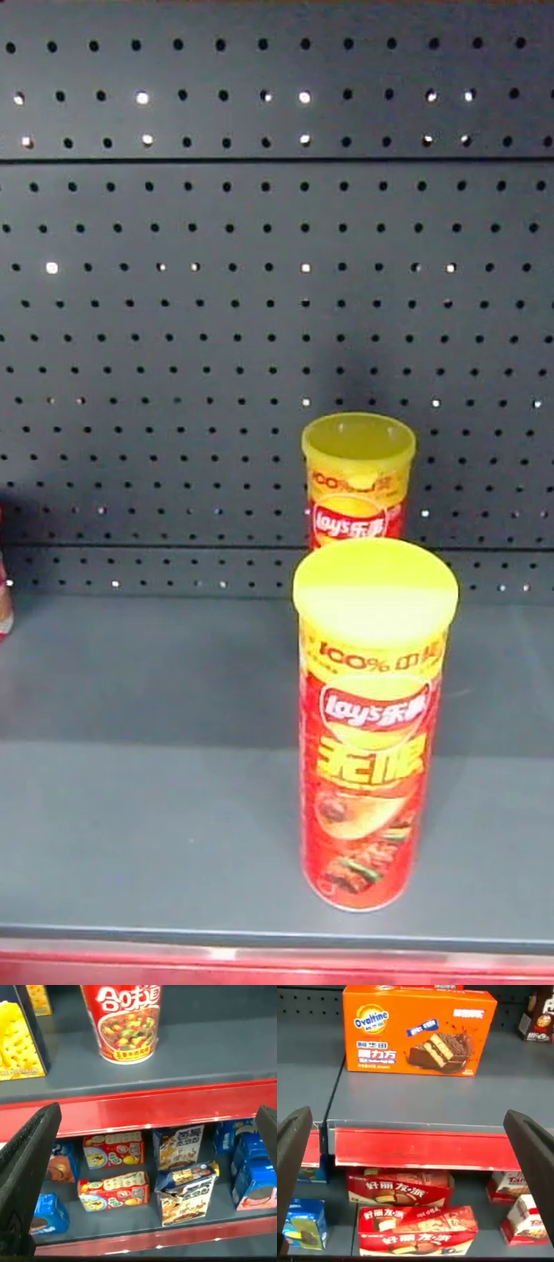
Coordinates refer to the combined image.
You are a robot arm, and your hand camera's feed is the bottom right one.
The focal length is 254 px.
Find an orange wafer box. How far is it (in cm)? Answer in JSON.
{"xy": [415, 1029], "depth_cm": 29.0}
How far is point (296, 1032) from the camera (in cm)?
41.9
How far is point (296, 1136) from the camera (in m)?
0.104
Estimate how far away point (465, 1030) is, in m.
0.291
